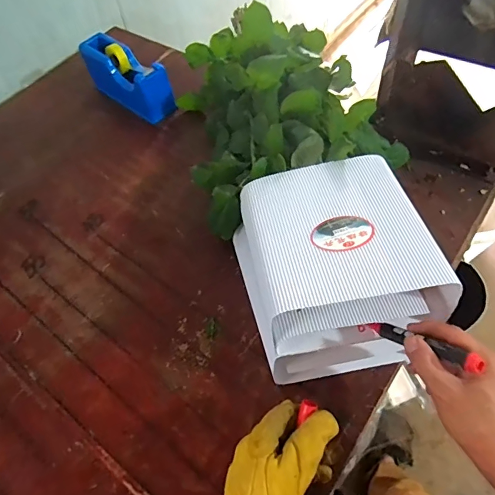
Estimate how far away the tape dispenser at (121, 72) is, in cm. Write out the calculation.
Edge pixels: (79, 46), (176, 108)
Real size ≈ 22.8 cm
Size in the image = sqrt((176 - 79)^2 + (108 - 46)^2) = 115 px
Focal length ≈ 410 px
Distance = focal length * real size / size in the image = 410 * 22.8 / 115 = 81.3 cm
